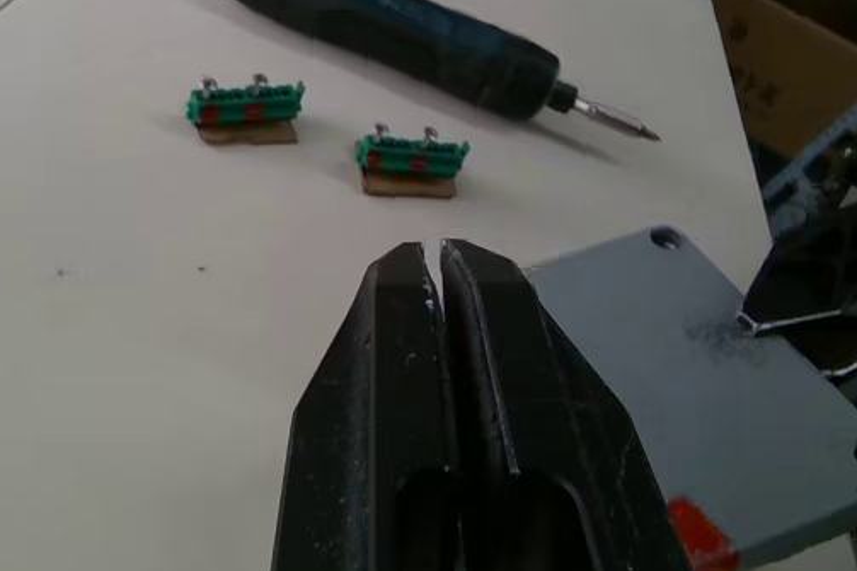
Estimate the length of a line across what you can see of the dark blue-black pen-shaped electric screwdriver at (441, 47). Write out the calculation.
Actual size: about 3.6 cm
Opposite edges: (427, 81), (456, 12)
Apparent size = sqrt((456 - 427)^2 + (81 - 12)^2) = 75 px
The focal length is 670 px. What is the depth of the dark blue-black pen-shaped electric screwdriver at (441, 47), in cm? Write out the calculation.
Distance = focal length * actual size / apparent size = 670 * 3.6 / 75 = 32.2 cm
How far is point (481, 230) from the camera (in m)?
0.292
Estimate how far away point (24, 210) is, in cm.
23.0
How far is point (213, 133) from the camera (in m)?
0.276
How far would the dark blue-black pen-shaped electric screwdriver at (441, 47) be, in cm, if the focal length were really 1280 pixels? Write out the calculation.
Distance = focal length * actual size / apparent size = 1280 * 3.6 / 75 = 61.4 cm
